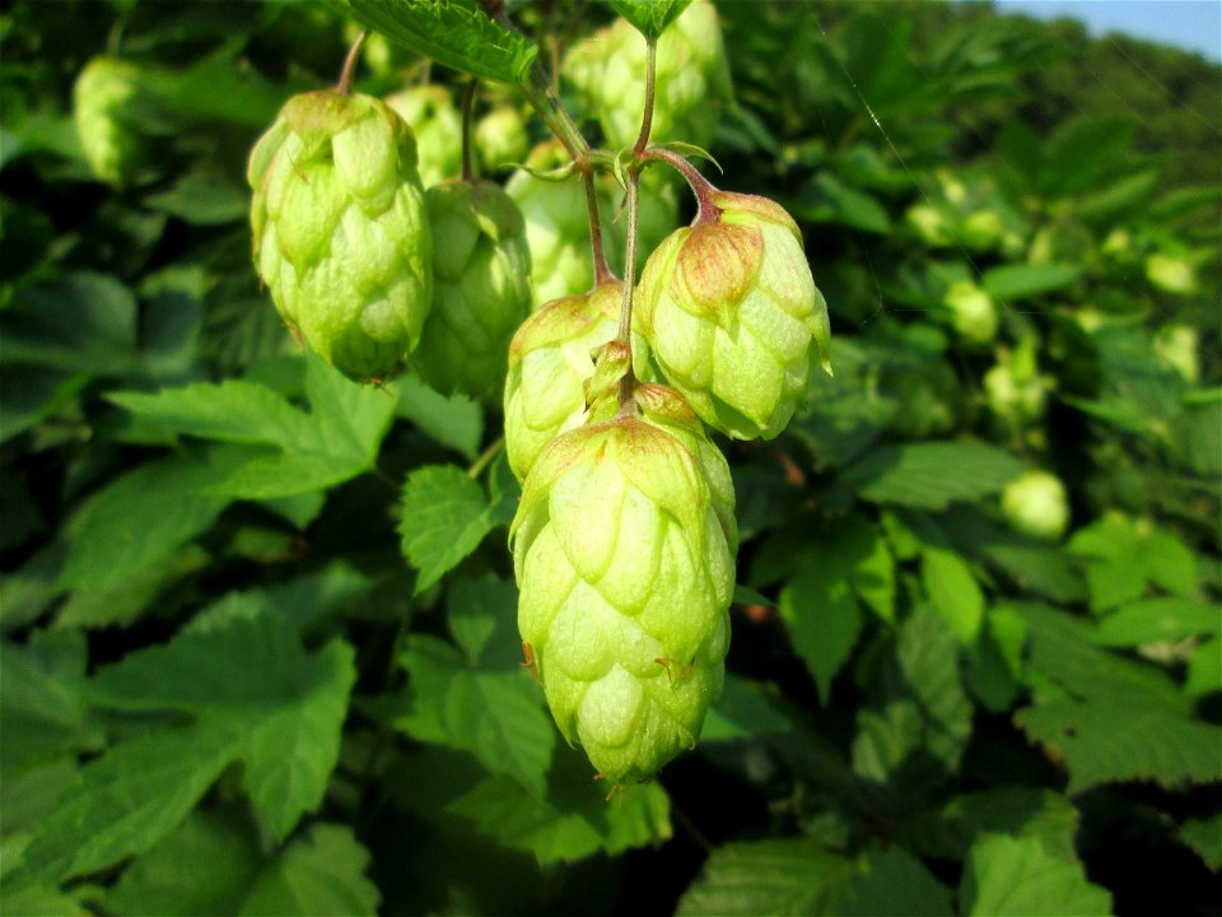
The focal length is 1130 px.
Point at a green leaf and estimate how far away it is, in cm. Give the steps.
Location: (278, 428)
Opposite edges: (110, 398), (382, 436)
Apparent span = sqrt((382 - 110)^2 + (436 - 398)^2) = 275 px
Real span ≈ 4.6 cm
Depth = focal length * real span / apparent span = 1130 * 4.6 / 275 = 18.9 cm
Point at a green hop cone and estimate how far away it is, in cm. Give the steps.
Location: (629, 581)
Opposite edges: (625, 780), (644, 386)
Apparent span = sqrt((644 - 625)^2 + (780 - 386)^2) = 394 px
Real span ≈ 4.1 cm
Depth = focal length * real span / apparent span = 1130 * 4.1 / 394 = 11.8 cm
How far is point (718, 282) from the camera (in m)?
0.123
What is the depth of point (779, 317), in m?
0.124
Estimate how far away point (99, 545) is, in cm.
22.1
